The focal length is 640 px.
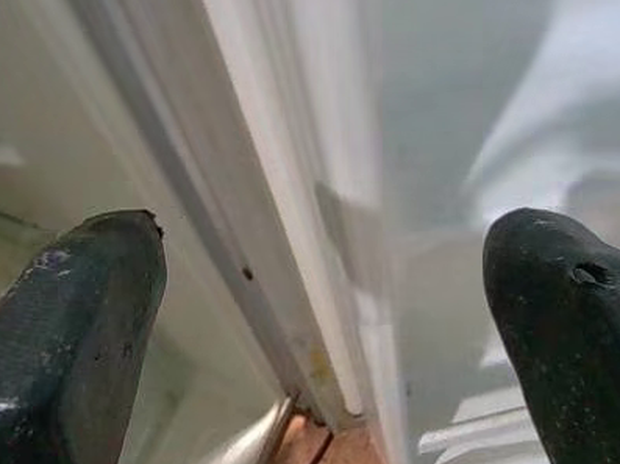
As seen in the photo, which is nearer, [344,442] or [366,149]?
[366,149]

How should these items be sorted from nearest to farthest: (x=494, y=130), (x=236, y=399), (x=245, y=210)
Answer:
(x=494, y=130), (x=245, y=210), (x=236, y=399)

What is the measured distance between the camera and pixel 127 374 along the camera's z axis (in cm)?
8.3

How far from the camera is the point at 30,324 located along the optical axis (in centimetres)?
6.4

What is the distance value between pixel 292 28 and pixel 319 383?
38.3cm

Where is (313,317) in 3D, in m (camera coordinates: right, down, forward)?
(0.001, 0.052, 0.389)

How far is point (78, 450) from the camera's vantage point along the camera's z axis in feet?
0.218

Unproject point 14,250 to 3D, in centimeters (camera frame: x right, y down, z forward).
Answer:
(-19.0, 1.2, 40.5)

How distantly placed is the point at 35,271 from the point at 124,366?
1.7 cm

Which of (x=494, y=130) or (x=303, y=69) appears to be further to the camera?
(x=494, y=130)

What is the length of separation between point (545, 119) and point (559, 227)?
156mm

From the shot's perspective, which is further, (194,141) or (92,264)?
(194,141)

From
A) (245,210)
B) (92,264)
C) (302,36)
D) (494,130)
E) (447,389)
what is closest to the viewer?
(92,264)

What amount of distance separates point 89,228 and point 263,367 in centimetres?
42.5

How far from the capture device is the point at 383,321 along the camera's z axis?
0.702ft

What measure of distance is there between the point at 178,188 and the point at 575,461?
237 mm

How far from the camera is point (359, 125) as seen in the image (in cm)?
14.7

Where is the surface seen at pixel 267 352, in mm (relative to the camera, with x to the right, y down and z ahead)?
(-31, 87, 465)

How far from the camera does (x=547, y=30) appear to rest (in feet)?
0.721

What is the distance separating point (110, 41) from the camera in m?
0.215

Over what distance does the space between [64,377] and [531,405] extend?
0.199 feet

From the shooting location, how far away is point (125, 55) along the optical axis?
0.725 ft

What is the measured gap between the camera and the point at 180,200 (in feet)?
0.983
